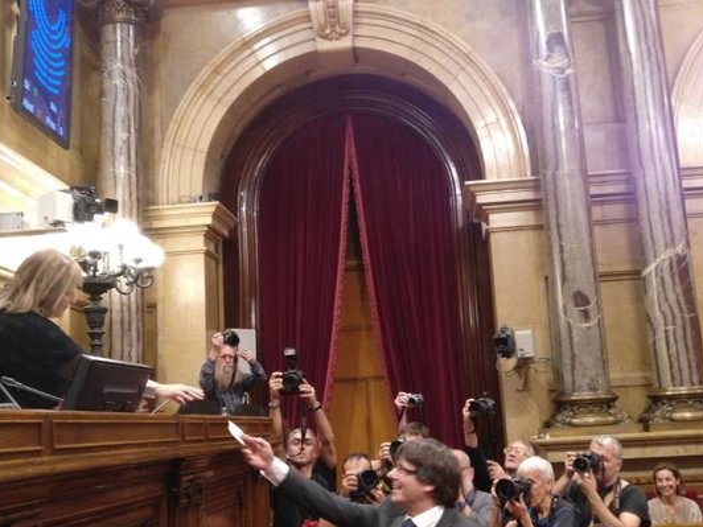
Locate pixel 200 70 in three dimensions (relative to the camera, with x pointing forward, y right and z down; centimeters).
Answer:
(744, -138, -175)

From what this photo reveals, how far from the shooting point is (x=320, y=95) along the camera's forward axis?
8.33m

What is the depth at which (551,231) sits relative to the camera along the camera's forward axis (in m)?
6.37

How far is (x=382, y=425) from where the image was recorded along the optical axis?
8.16 metres

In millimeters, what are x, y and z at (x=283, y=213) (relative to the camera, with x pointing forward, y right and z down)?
(8144, -680, -501)

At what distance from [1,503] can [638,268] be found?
5.73 meters

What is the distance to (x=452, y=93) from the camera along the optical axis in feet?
23.6

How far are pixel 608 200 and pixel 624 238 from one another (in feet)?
1.13

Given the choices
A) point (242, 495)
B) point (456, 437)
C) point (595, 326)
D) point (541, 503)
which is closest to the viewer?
point (541, 503)

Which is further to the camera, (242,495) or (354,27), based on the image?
(354,27)

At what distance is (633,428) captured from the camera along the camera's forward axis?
5.97 meters

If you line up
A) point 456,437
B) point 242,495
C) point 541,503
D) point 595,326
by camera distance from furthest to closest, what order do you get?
1. point 456,437
2. point 595,326
3. point 242,495
4. point 541,503

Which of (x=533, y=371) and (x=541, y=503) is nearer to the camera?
(x=541, y=503)

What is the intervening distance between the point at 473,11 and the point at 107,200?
144 inches

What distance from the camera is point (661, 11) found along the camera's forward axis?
704 cm

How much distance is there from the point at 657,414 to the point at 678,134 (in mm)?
2419

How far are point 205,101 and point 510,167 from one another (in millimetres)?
2790

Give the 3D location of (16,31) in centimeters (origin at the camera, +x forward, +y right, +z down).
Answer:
(585, -238, -166)

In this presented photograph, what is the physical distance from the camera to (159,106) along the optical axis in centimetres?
742

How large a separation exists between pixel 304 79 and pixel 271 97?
37 centimetres

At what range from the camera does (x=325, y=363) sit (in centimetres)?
761

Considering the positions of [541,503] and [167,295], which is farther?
[167,295]

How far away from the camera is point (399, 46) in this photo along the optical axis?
7303 mm
